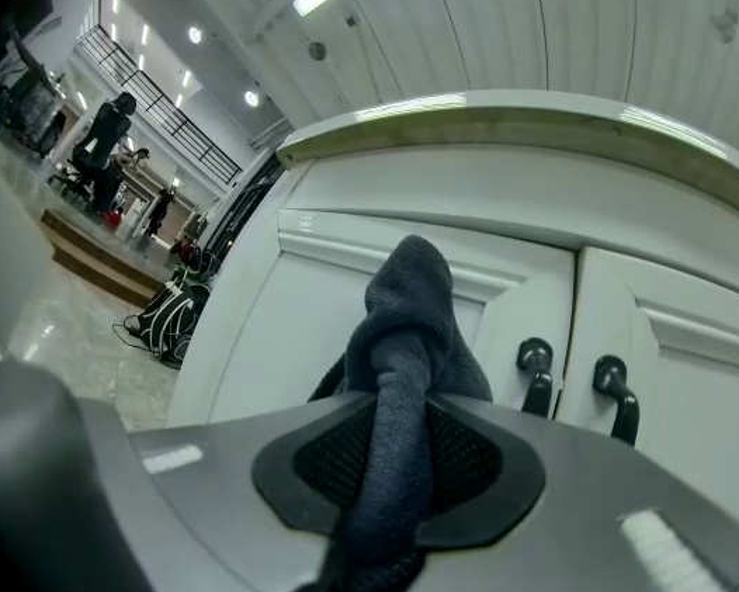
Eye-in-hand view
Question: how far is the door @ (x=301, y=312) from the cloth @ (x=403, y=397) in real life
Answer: About 98mm

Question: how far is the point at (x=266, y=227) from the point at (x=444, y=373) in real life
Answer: About 234mm

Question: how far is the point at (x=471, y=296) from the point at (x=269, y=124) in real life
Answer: About 6857mm

